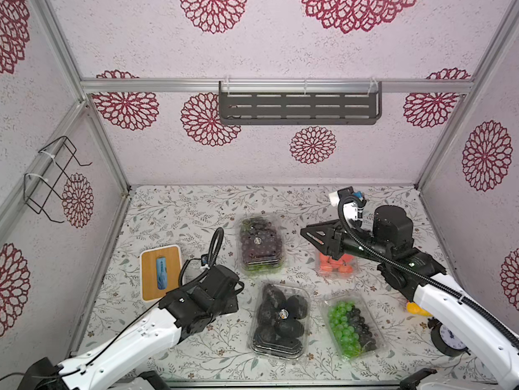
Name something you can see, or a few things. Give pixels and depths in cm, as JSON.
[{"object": "clear box green grapes blueberries", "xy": [355, 331], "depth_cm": 83.2}, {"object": "clear box purple grapes", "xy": [261, 240], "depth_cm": 96.9}]
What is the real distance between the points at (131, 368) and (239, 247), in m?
0.548
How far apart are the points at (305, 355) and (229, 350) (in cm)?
20.5
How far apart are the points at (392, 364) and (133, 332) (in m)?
0.669
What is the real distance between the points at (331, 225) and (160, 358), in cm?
57.7
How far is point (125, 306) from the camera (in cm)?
92.5
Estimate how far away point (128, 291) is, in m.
0.958
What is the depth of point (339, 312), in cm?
87.2
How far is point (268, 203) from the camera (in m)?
1.189
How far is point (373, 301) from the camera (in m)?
0.937
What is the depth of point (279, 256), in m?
0.978
